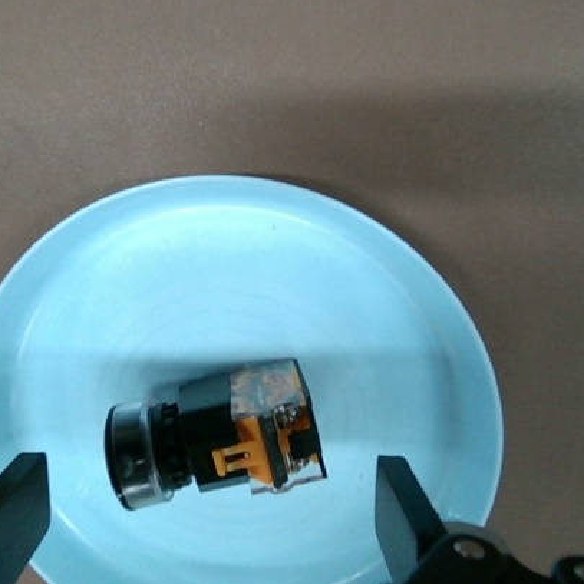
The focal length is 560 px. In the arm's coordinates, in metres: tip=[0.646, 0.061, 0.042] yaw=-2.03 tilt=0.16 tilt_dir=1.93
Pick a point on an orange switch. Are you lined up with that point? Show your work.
Orange switch: at (221, 434)
Going straight down, the gripper lands at: (216, 473)
Gap right in the picture ≈ 0.002 m
Gap up in the picture ≈ 0.012 m
Picture right, in the arm's axes = (cos(yaw), sin(yaw)) = (cos(-2.03), sin(-2.03)) = (-0.443, -0.896)
Picture up, in the arm's axes = (-sin(yaw), cos(yaw)) = (0.896, -0.443)
Move = gap right · picture right + gap up · picture up = 0.002 · (-0.443, -0.896) + 0.012 · (0.896, -0.443) = (0.010, -0.007) m
Target = tip + move = (0.646, 0.061) + (0.010, -0.007) = (0.656, 0.054) m
Length of the move = √(0.010² + (-0.007)²) = 0.012 m
Lined up (within 0.02 m)? 0.012 < 0.02, so yes
